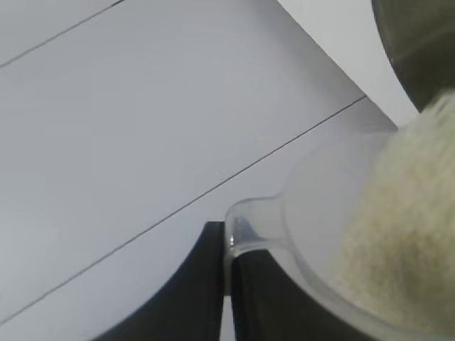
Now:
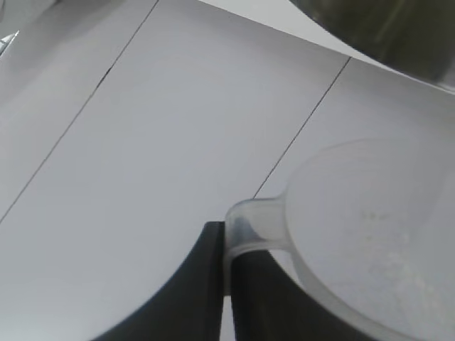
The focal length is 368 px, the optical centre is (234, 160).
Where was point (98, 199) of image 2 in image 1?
[73, 125]
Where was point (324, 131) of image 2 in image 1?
[317, 148]
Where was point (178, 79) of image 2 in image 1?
[198, 41]
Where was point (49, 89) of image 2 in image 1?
out of view
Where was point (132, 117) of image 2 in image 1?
[138, 59]
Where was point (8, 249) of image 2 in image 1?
out of view
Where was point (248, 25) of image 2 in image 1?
[285, 19]
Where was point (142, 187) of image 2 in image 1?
[122, 132]
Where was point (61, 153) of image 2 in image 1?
[51, 64]
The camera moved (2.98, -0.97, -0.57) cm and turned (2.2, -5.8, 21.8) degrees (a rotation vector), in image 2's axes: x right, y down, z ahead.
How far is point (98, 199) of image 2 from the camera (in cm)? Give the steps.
In image 1: (73, 125)
Lens distortion: small
Corrected for the turn = (73, 125) rotated by (-2.2, 5.8, -21.8) degrees = (116, 193)
Parallax in x = 116 - 98 = 18 px
Pixels from centre = 116 - 234 = -118 px
Depth = (focal length · move right - pixels from centre · move ahead) / parallax = (368 · 2.98 - (-118) · (-0.57)) / 18 = (1096.64 - 67.26) / 18 = 1029.38 / 18 = 57.2 cm
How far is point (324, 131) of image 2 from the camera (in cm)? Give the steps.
In image 1: (317, 148)
Lens distortion: small
Corrected for the turn = (317, 148) rotated by (-2.2, 5.8, -21.8) degrees = (348, 124)
Parallax in x = 348 - 324 = 24 px
Pixels from centre = 348 - 234 = 114 px
Depth = (focal length · move right - pixels from centre · move ahead) / parallax = (368 · 2.98 - 114 · (-0.57)) / 24 = (1096.64 - (-64.98)) / 24 = 1161.62 / 24 = 48.4 cm
